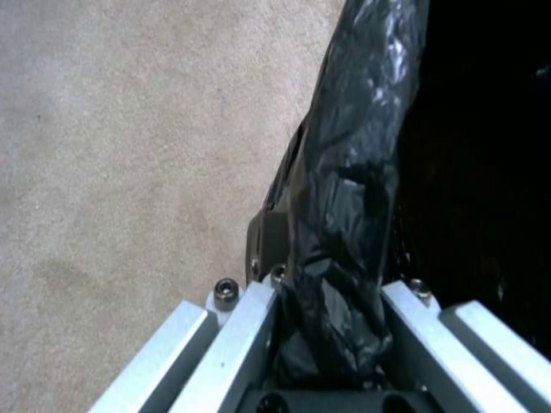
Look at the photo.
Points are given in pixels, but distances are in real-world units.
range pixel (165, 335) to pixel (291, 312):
3 centimeters
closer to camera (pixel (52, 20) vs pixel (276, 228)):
pixel (276, 228)
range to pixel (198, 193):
43 centimeters
